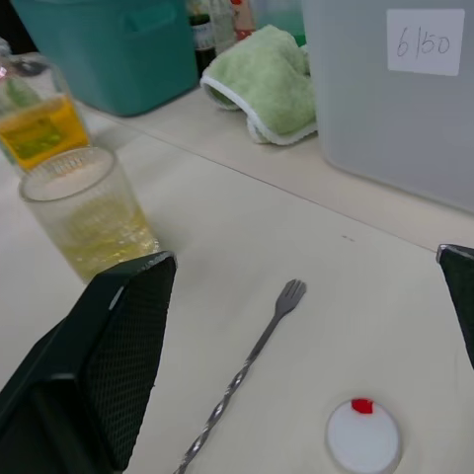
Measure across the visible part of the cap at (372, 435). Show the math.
Physical span: about 3.6 cm
Edges: (326, 435), (400, 435)
Span in the image = 400 - 326 = 74 px
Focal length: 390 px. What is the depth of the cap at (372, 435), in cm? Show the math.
Depth = focal length * physical span / span in the image = 390 * 3.6 / 74 = 19.0 cm
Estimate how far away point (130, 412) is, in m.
0.071
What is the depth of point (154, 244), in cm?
31.9
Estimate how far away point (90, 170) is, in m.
0.298
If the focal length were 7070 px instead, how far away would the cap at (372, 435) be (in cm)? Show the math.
Depth = focal length * physical span / span in the image = 7070 * 3.6 / 74 = 343.9 cm
